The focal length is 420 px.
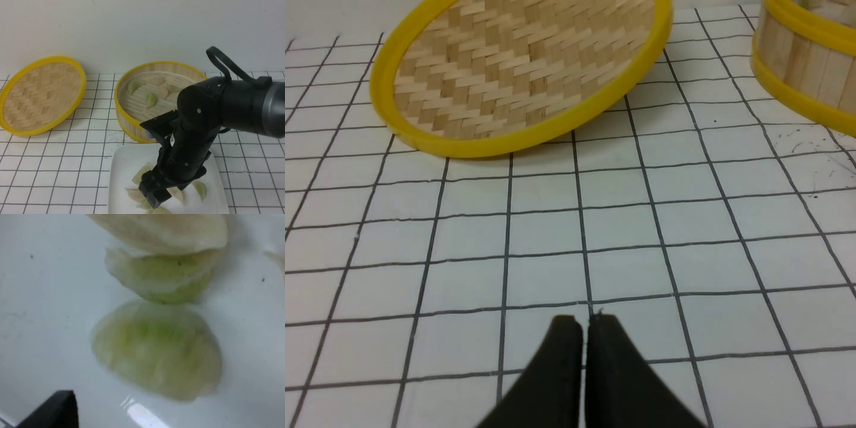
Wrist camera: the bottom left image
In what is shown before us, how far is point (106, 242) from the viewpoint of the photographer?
0.590ft

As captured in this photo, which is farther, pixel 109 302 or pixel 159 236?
pixel 109 302

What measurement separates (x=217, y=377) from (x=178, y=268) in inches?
2.26

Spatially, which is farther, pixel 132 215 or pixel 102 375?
pixel 102 375

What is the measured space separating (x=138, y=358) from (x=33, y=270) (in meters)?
0.06

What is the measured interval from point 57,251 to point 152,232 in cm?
5.4

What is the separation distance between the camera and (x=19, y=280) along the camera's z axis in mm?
197

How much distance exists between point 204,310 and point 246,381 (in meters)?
0.04

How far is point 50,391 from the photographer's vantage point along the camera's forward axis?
211mm

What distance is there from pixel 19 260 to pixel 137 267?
2.45 inches

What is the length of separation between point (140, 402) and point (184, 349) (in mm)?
42

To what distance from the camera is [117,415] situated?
0.680 feet

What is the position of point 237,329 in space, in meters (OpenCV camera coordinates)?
(0.040, 0.003, 0.177)

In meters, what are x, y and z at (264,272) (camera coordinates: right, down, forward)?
(0.049, -0.019, 0.166)

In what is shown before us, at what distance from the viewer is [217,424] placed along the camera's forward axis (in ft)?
0.64

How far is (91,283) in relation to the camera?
18.8cm

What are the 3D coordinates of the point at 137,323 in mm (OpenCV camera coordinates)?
(-2, 1, 180)

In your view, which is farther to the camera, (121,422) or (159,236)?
(121,422)

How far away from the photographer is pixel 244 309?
0.17 meters

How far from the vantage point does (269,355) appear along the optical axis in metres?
0.18

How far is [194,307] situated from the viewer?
17.9 cm
